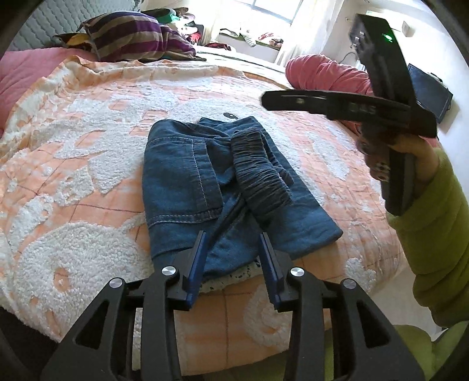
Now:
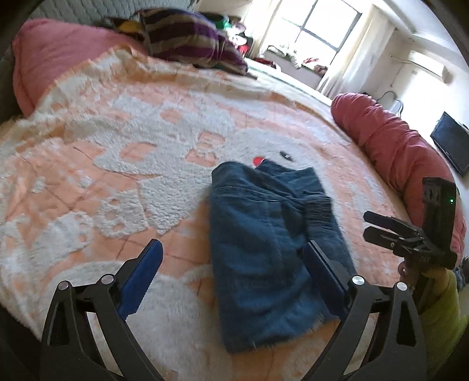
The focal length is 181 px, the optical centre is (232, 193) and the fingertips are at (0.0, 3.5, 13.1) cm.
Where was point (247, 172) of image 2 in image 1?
[177, 125]
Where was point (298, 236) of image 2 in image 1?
[226, 171]
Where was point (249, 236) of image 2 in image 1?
[173, 174]
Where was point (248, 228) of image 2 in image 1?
[172, 168]
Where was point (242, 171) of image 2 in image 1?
[171, 124]
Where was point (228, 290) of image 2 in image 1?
[155, 228]
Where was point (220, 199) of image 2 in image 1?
[149, 151]
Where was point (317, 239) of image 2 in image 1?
[244, 167]
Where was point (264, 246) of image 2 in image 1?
[187, 181]
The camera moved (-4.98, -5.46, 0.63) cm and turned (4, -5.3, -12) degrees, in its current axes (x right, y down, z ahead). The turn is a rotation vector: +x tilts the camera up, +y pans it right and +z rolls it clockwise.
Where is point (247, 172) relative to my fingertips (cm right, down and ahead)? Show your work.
Same point in image 1: (177, 125)
Lens distortion: too large to triangulate
Depth: about 20.4 cm
Right of the camera = (x - centre x) * depth / focal length = (247 - 232) * 20.4 / 181 = 1.7 cm
Down from the camera = (y - centre y) * depth / focal length = (172 - 193) * 20.4 / 181 = -2.4 cm
From the fingertips = (right, down, depth) - fingertips = (1.7, -2.4, 20.4) - (0.0, 3.5, 13.1) = (1.7, -5.9, 7.3) cm
Between the fingers? no
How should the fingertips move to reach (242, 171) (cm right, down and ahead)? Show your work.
Same point in image 1: (171, 124)
Lens distortion: too large to triangulate
Depth: about 20.2 cm
Right of the camera = (x - centre x) * depth / focal length = (242 - 232) * 20.2 / 181 = 1.1 cm
Down from the camera = (y - centre y) * depth / focal length = (171 - 193) * 20.2 / 181 = -2.5 cm
From the fingertips = (right, down, depth) - fingertips = (1.1, -2.5, 20.2) - (0.0, 3.5, 13.1) = (1.1, -6.0, 7.1) cm
Between the fingers? no
